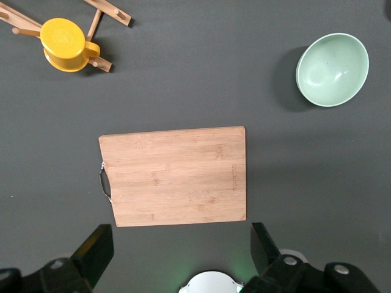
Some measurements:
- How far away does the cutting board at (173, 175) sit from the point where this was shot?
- Maybe 55.8 centimeters.
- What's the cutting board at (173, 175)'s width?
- I'd say 32.7 centimeters.
